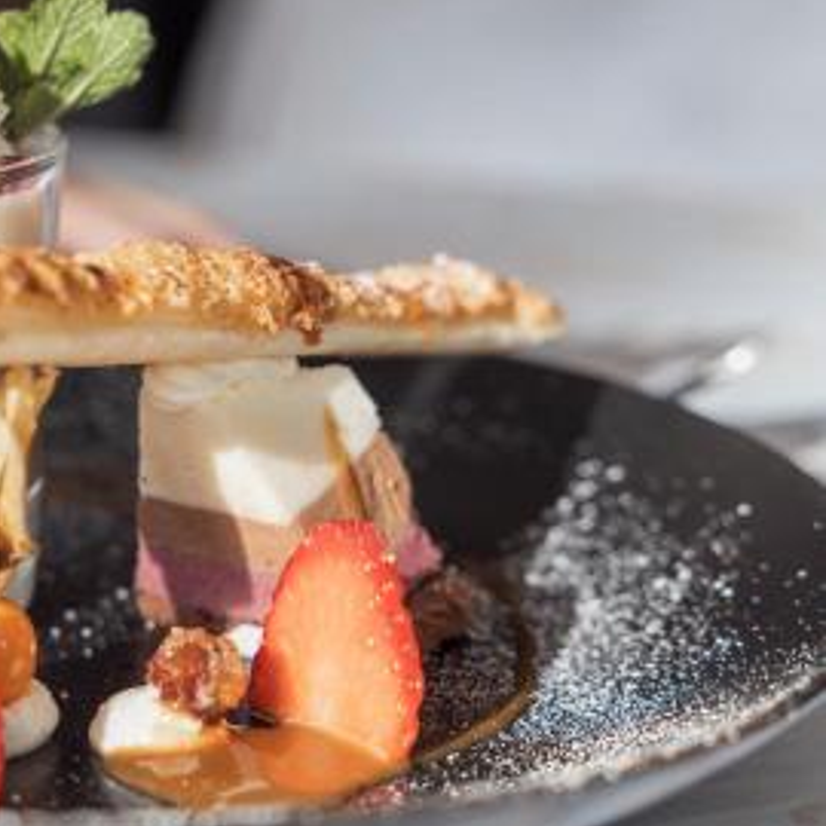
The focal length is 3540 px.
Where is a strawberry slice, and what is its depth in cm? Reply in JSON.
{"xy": [341, 643], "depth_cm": 50.2}
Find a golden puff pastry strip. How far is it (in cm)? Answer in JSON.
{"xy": [157, 310], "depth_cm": 49.9}
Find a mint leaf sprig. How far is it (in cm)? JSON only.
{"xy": [50, 44], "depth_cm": 55.9}
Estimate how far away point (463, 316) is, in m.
0.55
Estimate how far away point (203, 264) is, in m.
0.51
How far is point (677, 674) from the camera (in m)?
0.53
